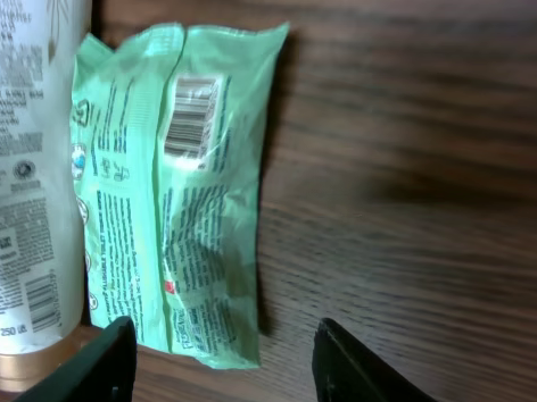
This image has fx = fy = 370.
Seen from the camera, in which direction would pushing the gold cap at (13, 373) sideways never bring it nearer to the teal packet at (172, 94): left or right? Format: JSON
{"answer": "left"}

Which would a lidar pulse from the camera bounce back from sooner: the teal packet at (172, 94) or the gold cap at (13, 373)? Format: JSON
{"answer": "the teal packet"}

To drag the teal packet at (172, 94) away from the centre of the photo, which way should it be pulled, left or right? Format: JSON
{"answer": "left"}

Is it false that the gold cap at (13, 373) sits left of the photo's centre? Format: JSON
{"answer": "no"}

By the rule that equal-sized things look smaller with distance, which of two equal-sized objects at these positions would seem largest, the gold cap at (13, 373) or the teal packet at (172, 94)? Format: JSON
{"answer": "the teal packet"}

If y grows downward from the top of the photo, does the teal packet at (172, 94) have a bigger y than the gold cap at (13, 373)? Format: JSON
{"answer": "no"}

